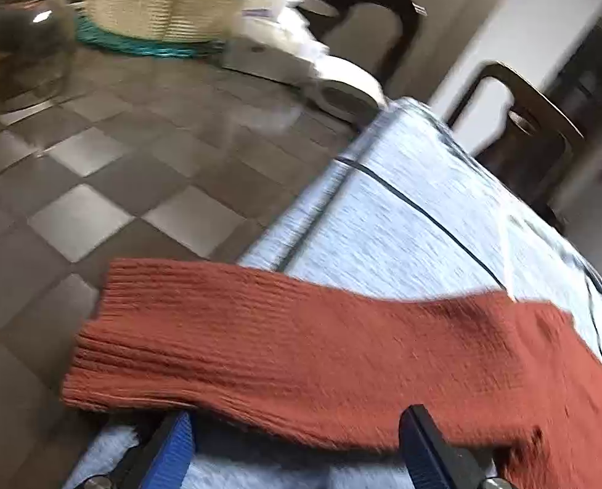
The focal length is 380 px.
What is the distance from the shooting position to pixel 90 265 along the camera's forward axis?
14.7cm

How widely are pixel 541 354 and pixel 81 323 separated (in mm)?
280

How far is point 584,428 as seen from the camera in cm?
19.6

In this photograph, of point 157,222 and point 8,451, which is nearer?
point 8,451

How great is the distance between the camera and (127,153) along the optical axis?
0.693ft

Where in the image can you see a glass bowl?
[11, 47]

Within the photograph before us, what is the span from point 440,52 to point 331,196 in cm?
91.3

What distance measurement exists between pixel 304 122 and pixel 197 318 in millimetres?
258

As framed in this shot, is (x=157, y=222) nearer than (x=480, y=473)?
No

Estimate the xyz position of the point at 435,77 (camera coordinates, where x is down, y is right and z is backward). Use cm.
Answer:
(-47.9, 37.0, -94.4)

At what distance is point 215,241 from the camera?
189 mm

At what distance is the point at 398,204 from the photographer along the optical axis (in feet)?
0.88

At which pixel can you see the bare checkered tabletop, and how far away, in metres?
(73, 207), 0.164 metres

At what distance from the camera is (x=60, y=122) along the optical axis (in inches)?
8.15

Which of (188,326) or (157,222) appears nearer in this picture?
(188,326)

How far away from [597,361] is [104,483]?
409 millimetres

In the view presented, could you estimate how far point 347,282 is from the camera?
18.9cm

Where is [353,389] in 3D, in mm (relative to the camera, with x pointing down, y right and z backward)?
(55, 21, -138)

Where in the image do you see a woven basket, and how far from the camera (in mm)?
[165,4], 306 mm

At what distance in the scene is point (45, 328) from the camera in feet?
0.39
